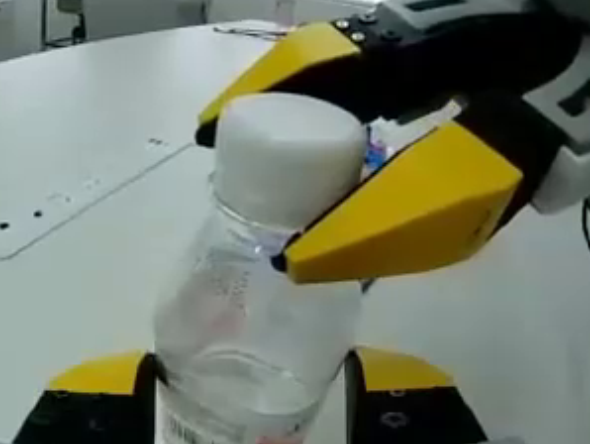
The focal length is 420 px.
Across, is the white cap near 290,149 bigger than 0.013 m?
yes
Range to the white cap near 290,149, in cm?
7.9
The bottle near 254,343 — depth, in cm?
9.2
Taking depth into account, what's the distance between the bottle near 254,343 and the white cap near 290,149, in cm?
4.7
